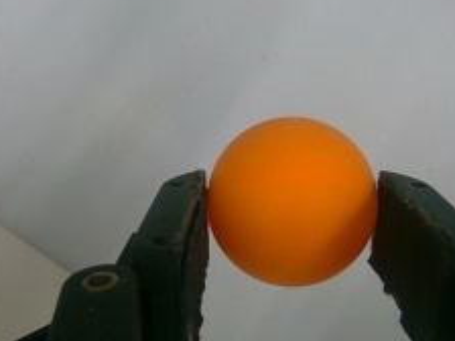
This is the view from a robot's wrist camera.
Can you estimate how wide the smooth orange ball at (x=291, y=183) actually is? The smooth orange ball at (x=291, y=183): about 0.035 m.
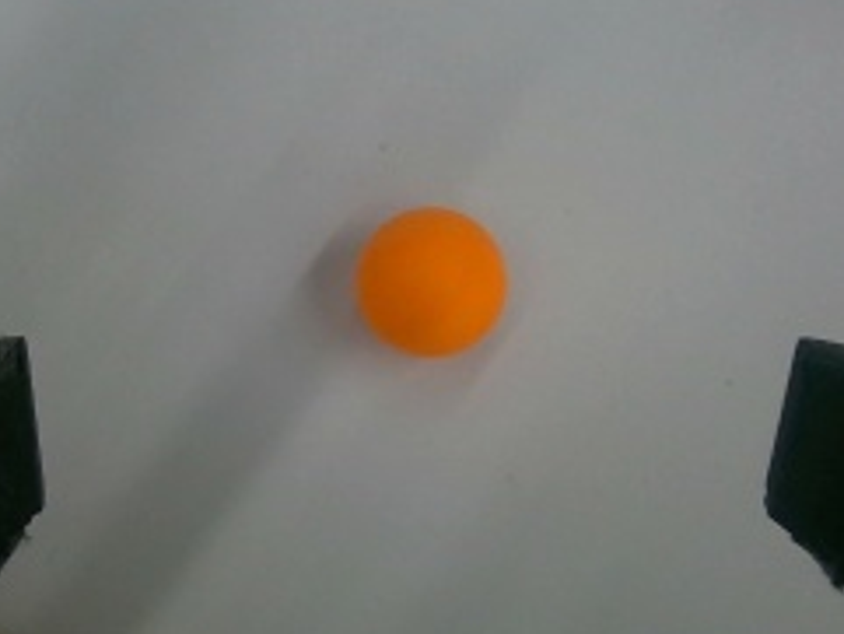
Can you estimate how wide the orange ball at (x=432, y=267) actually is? The orange ball at (x=432, y=267): about 0.038 m.
